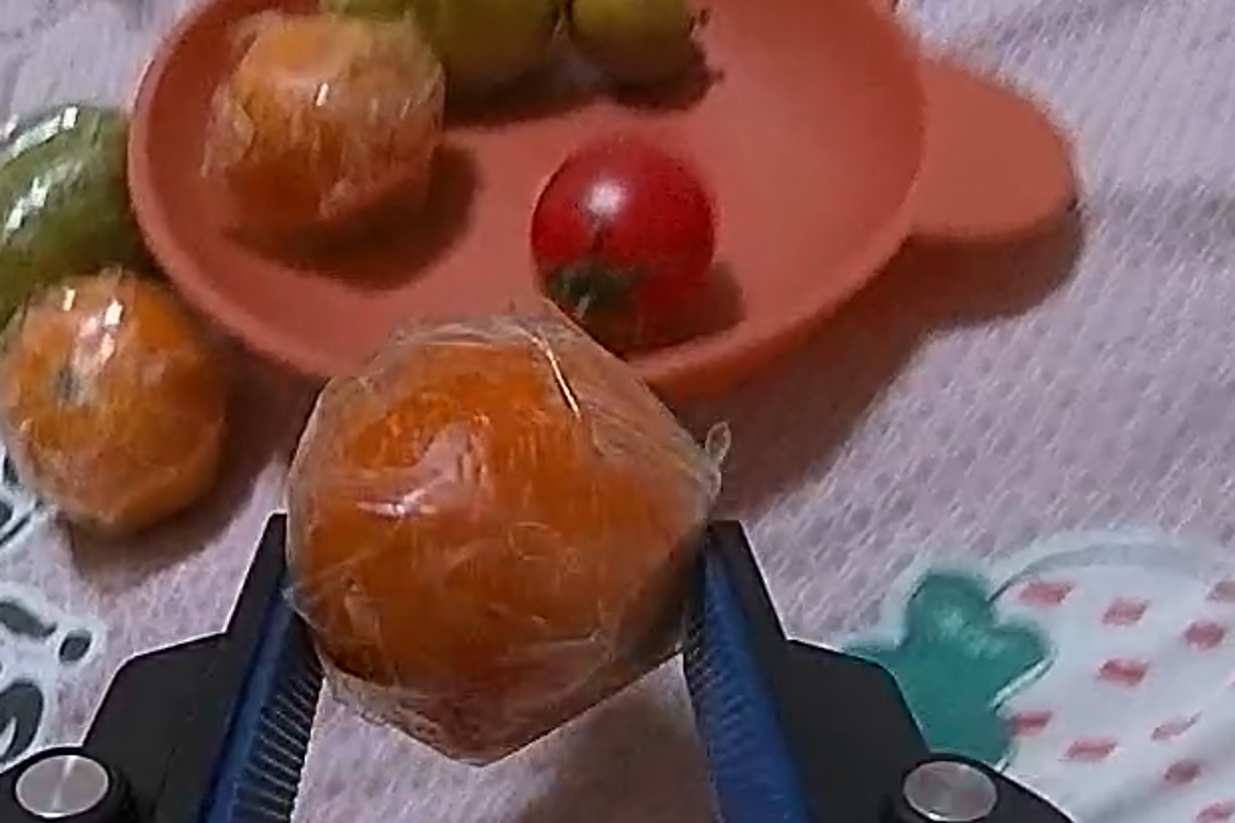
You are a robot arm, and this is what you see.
Estimate the width of the plastic-wrapped orange @ (498, 503): is it below 1.8 cm? Write 1 for yes and 0 for no. 0
Tell me if the red tomato @ (620, 232) is up or down from the plastic-wrapped orange @ (498, 503) in this photo. up
With respect to the camera, is the plastic-wrapped orange @ (498, 503) moved farther or closer when it's brought to the red tomato @ (620, 232)? farther
